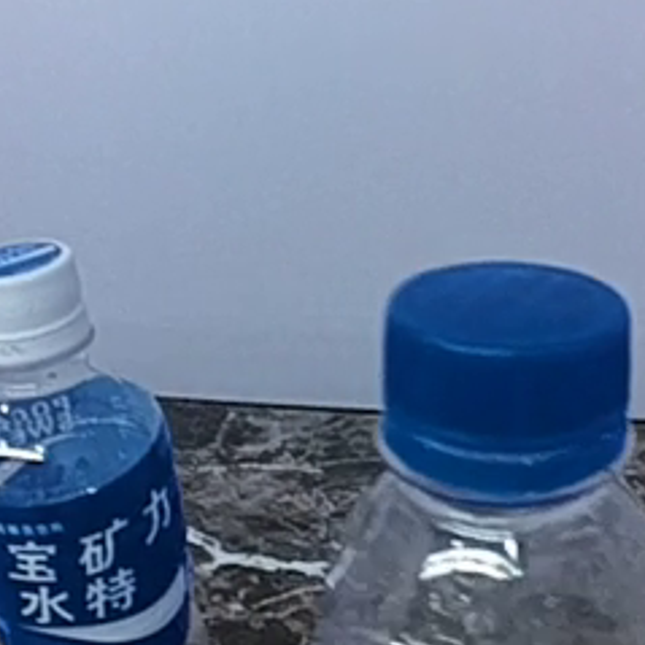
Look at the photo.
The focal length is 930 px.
**Estimate the blue cap @ [508, 354]'s real width, not how big it looks in the image. (in inches)**
about 1.1 in

**What is the depth value of the bottle @ [66, 495]? (in inches)**
about 7.9 in

**For this image, determine the depth of the white cap @ [22, 309]. (in inches)**
about 7.8 in

**distance from camera to the blue cap @ [508, 354]? (in inches)**
about 3.9 in

